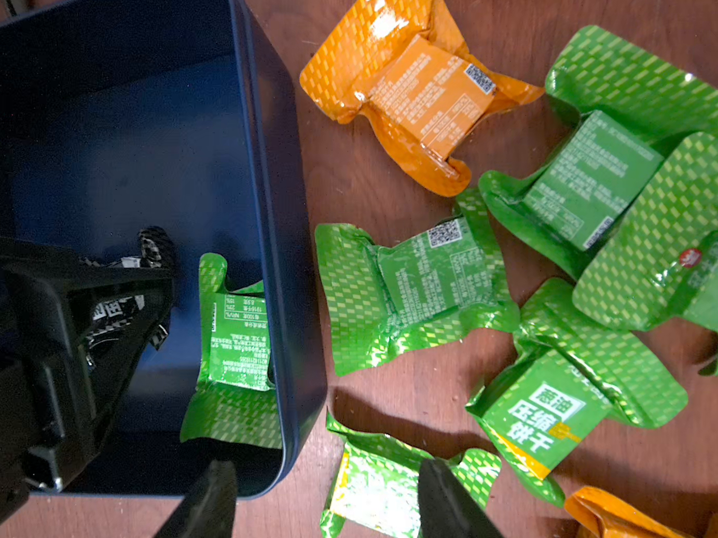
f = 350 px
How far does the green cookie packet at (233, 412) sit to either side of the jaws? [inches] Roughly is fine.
The lateral shift required before the jaws line up with the green cookie packet at (233, 412) is 2 in to the left.
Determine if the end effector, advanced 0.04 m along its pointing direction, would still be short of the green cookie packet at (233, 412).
yep
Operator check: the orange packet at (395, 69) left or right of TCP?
Compared with the jaws, the orange packet at (395, 69) is off to the right.
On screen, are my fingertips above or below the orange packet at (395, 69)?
In the picture, the fingertips are below the orange packet at (395, 69).
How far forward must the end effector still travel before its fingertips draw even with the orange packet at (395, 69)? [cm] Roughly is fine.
To be level with the orange packet at (395, 69), the gripper must still advance 11 cm.
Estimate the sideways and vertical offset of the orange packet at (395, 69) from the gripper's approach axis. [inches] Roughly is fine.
In the gripper's frame, pointing the fingers straight at the orange packet at (395, 69) calls for a shift of 1 in to the right and 4 in up.
